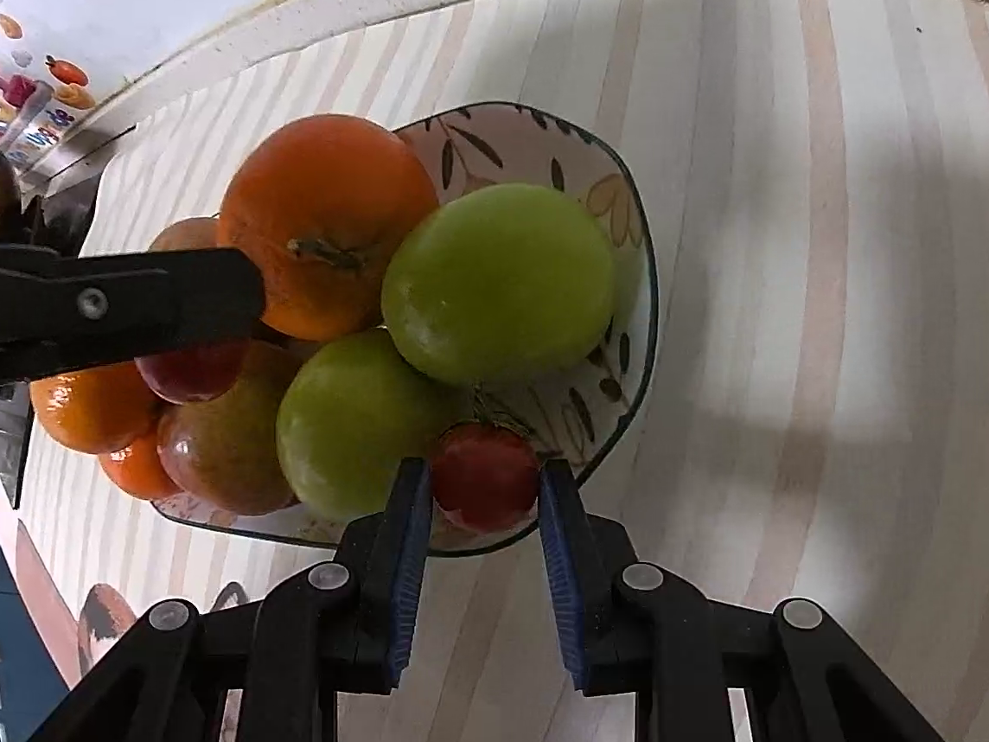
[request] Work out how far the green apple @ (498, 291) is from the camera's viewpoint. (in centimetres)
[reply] The depth is 12.2 cm.
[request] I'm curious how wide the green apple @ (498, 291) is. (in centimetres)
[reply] Looks like 5.8 cm.
